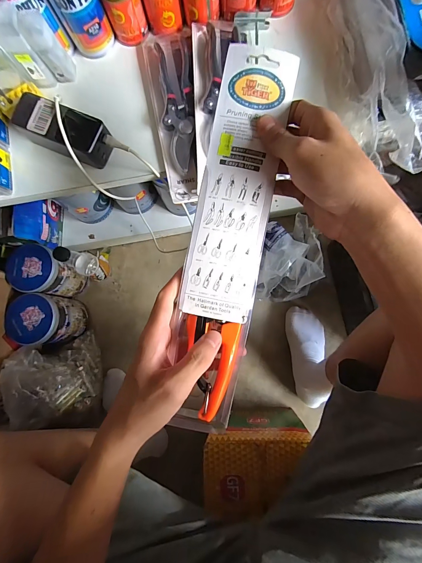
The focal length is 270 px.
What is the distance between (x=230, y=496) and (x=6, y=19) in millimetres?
791

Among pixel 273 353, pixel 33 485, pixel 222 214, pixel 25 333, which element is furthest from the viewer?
pixel 273 353

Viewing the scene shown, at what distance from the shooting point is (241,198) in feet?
0.82

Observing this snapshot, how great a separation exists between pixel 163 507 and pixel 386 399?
1.078 ft

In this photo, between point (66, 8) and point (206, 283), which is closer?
point (206, 283)

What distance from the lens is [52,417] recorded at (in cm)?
58.9

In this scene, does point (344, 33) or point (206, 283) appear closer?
point (206, 283)

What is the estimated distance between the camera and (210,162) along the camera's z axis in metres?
0.25

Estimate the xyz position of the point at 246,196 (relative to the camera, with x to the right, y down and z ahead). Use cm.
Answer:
(3.4, -7.9, 25.1)

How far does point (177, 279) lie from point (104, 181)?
264mm

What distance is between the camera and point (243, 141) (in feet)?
0.82

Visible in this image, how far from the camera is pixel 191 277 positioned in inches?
10.15

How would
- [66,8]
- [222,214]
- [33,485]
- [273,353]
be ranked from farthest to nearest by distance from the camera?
[273,353]
[66,8]
[33,485]
[222,214]

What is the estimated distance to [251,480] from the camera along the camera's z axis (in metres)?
0.47

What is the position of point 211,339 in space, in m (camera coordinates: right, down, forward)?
(0.001, 0.052, 0.241)

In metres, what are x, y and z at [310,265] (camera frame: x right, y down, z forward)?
(0.219, -0.035, 0.591)

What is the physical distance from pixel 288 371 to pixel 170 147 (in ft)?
1.88

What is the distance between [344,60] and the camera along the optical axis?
1.296 ft

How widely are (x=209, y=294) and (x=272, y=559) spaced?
0.33 meters

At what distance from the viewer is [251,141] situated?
249mm

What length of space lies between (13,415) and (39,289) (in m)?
0.26

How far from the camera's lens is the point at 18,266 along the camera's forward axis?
24.55 inches

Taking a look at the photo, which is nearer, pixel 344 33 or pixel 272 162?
pixel 272 162
